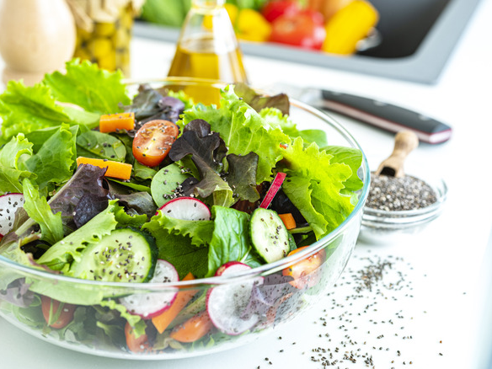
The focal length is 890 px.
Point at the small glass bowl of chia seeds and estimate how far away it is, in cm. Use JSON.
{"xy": [401, 205], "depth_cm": 61.3}
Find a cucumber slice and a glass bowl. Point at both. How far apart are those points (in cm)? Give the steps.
Cucumber slice: at (118, 258), depth ≈ 46.5 cm
Glass bowl: at (99, 297), depth ≈ 43.6 cm
Offset across the image ≈ 1.8 cm
Depth offset = 46.5 - 43.6 = 2.9 cm
Total distance = sqrt(offset across the image^2 + depth offset^2) = sqrt(1.8^2 + 2.9^2) = 3.4 cm
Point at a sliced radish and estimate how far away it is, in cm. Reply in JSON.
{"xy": [232, 302], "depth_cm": 45.0}
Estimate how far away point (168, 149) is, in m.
0.546
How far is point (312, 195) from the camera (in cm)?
53.0
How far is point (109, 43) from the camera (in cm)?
81.8
